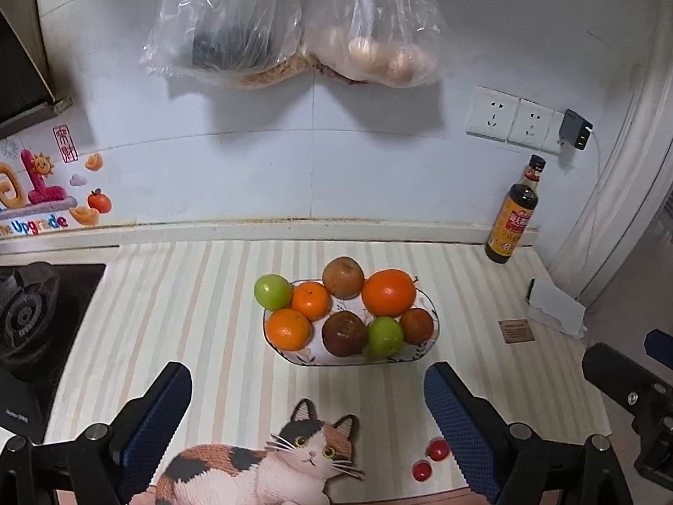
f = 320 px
Of the two ends of the x-interval covering the big orange located at (288, 329) and the largest orange located at (389, 293), which, right or left, is set by the big orange located at (288, 329)?
Left
Does moving the largest orange located at (389, 293) a short way to the left in the image take it farther from the big orange located at (288, 329)?
No
